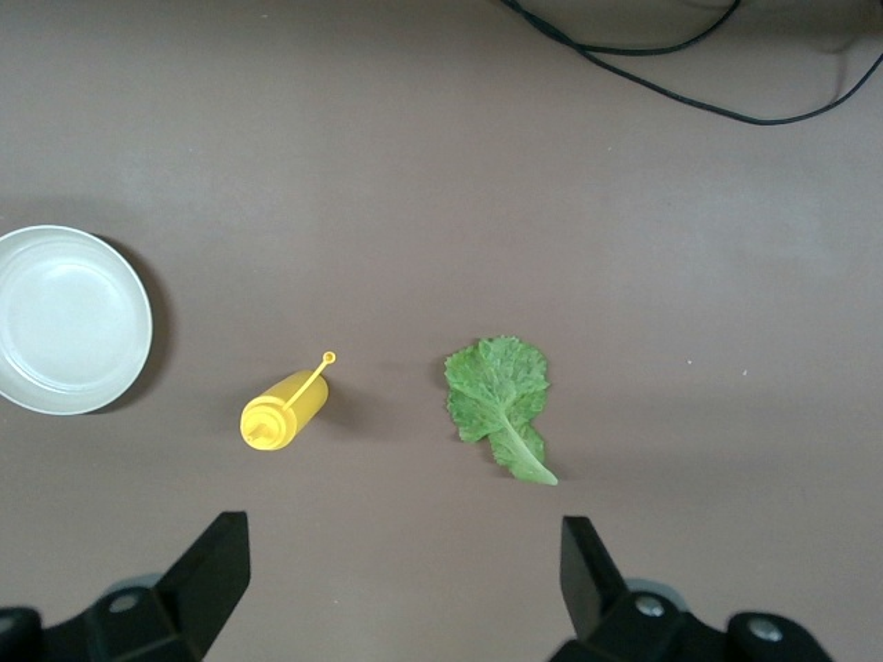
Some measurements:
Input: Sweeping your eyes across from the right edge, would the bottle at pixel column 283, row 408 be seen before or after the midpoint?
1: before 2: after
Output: 2
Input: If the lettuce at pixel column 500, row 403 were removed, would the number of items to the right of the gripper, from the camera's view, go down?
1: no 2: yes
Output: 2
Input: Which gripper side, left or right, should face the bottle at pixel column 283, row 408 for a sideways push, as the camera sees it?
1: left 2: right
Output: 1
